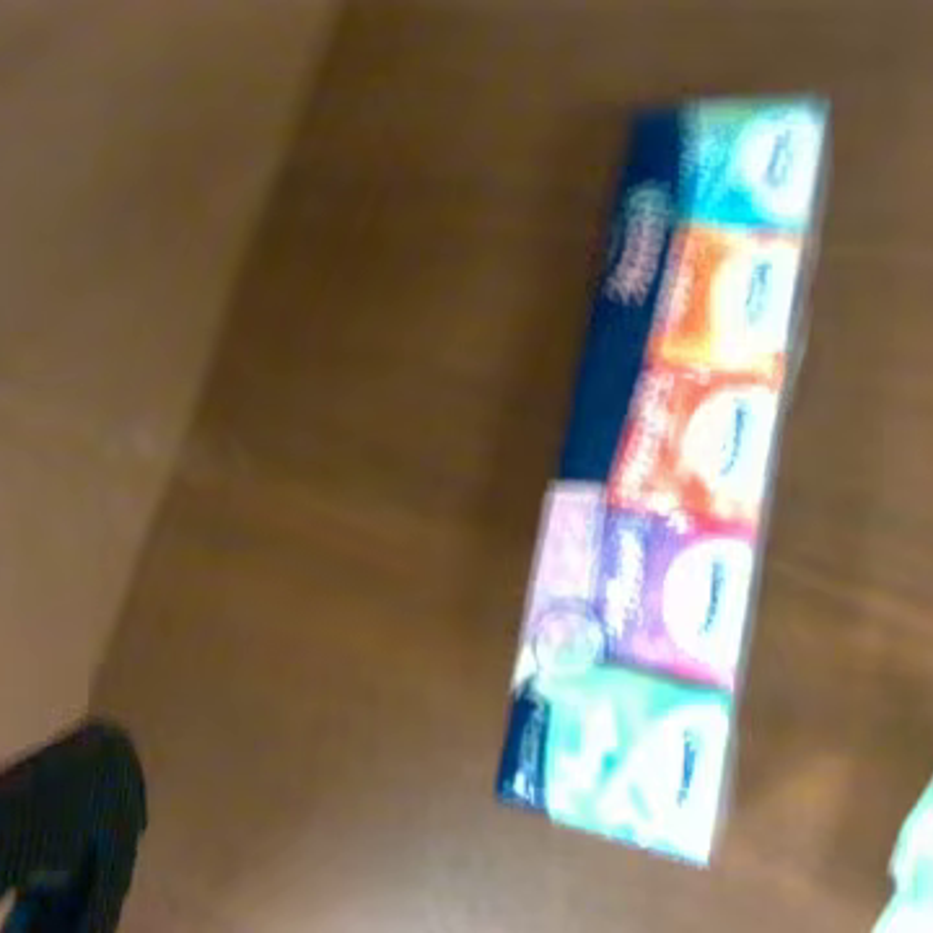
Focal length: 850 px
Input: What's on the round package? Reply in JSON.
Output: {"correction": "The package is not round; it is a long rectangular one with coloured panels."}
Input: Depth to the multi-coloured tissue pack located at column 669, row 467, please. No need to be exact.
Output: About 294 mm.
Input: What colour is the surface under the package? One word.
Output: Brown
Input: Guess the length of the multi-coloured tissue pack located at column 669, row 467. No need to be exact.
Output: That's around 270 mm.
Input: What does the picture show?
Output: A blurry view of a long, multi-coloured rectangular package lying on a brown surface, with a dark object at the lower left and a pale green one at the lower right.
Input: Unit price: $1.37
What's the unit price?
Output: It's $1.37.
